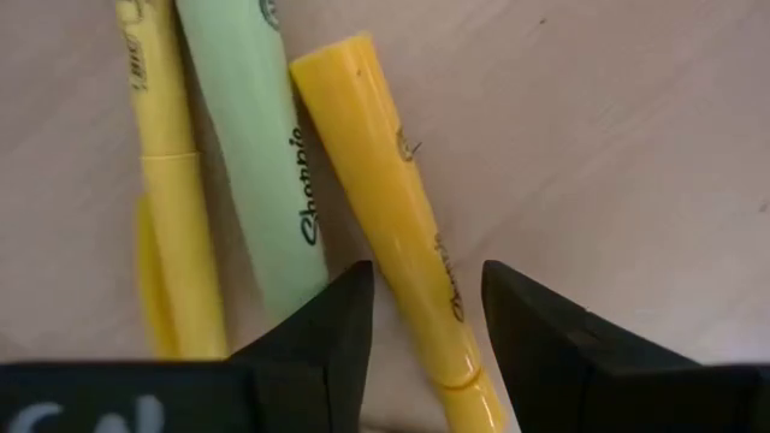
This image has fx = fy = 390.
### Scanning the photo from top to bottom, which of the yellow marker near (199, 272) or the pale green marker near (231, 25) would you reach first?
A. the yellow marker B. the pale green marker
B. the pale green marker

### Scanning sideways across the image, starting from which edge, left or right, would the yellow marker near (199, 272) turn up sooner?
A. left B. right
A. left

